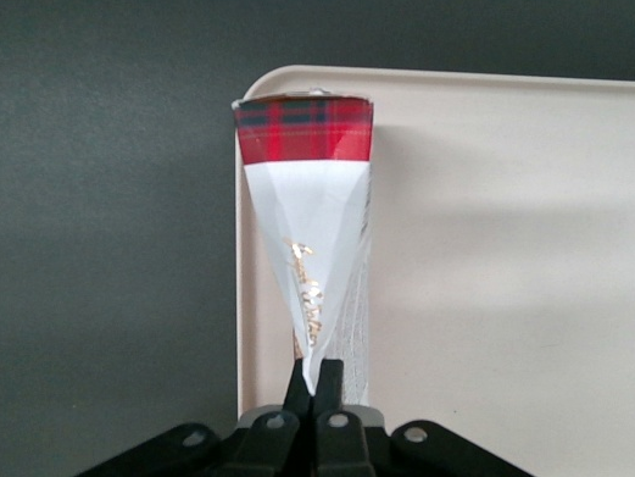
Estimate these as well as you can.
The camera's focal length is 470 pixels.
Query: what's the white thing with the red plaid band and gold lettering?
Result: it looks like a wrapped package, probably some kind of packaged snack.
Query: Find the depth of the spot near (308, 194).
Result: Approx. 146 mm.
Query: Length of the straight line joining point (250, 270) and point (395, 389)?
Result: Approx. 114 mm.
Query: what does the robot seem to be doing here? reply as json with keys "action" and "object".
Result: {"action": "gripping the object over a tray, either picking it up or placing it", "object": "white package with a red plaid band"}
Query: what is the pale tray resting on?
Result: a dark grey surface
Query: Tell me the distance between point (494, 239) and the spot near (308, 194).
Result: Approx. 167 mm.
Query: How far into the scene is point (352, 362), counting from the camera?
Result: Approx. 247 mm.
